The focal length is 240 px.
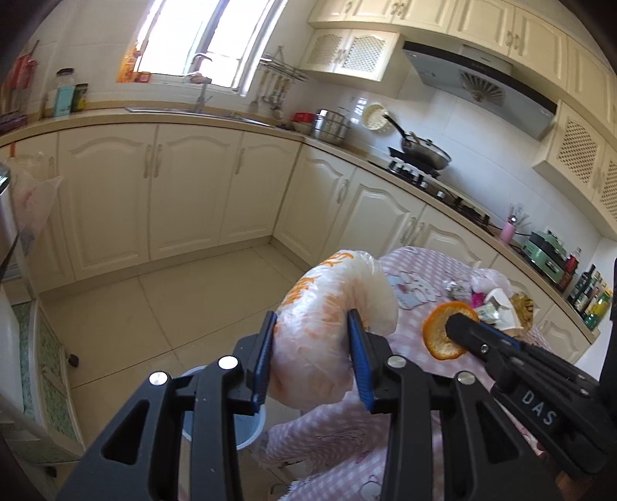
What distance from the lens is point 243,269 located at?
54.33 inches

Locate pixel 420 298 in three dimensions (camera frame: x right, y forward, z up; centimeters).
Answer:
(16.2, 32.1, -6.1)

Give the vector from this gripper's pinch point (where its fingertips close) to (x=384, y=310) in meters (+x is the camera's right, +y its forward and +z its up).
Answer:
(0.048, 0.016, 0.001)

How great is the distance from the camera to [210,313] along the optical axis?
3.361ft

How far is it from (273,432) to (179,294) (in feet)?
2.818

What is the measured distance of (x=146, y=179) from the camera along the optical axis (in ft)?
2.564

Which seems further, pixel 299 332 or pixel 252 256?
pixel 252 256

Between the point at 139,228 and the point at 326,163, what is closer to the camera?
the point at 139,228

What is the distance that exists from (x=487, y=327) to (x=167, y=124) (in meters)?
1.072

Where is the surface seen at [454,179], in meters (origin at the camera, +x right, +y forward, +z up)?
(0.962, 1.320, 0.522)

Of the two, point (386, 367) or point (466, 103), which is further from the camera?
point (466, 103)

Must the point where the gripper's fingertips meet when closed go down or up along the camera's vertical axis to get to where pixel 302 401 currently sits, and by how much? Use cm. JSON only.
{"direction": "down", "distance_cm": 3.7}

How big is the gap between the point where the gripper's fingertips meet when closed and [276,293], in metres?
1.202

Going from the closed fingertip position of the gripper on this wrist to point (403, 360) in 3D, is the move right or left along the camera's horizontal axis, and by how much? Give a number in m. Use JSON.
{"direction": "right", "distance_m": 0.036}

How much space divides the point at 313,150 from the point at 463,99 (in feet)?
3.778

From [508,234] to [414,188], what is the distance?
70.7 centimetres

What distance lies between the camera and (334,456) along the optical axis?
0.336 m

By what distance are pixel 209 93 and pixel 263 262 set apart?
118.6 centimetres

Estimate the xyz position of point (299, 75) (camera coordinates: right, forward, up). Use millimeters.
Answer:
(-91, 1548, 1512)

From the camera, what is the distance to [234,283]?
1.253 metres

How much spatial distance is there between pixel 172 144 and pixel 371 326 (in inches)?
40.16

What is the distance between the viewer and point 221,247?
137.2cm

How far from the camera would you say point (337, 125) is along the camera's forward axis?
4.989 ft

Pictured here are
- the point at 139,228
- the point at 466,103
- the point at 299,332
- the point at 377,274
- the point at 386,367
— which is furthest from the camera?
the point at 466,103

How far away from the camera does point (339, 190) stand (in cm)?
126.3

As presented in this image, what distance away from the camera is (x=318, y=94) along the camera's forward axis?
179.1cm

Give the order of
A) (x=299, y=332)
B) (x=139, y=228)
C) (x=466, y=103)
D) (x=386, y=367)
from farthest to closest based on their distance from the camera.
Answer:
(x=466, y=103) > (x=139, y=228) > (x=299, y=332) > (x=386, y=367)
